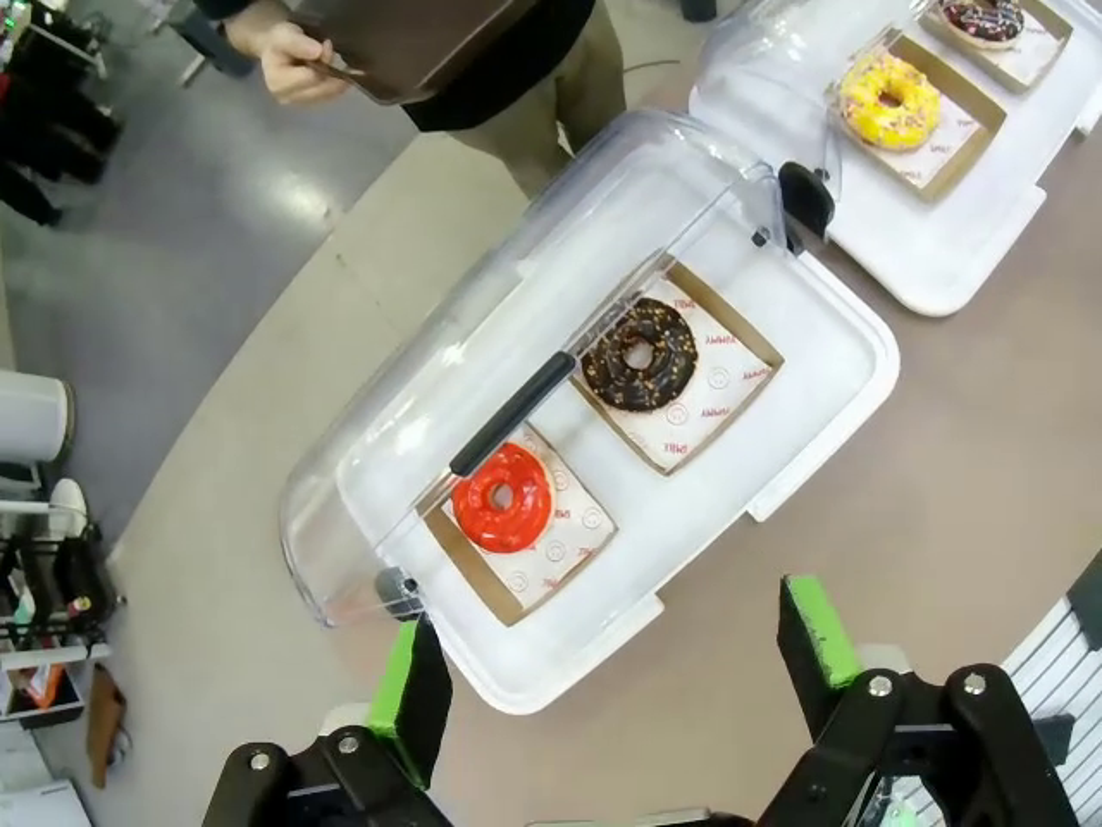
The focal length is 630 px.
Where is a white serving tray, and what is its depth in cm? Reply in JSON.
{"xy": [839, 371], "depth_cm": 45.7}
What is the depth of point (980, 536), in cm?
41.3
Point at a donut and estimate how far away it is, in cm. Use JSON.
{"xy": [644, 388], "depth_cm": 49.5}
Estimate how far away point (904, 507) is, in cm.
43.8
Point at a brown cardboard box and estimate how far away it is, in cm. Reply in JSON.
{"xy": [939, 26], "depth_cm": 42.4}
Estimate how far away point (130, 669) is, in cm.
194.0
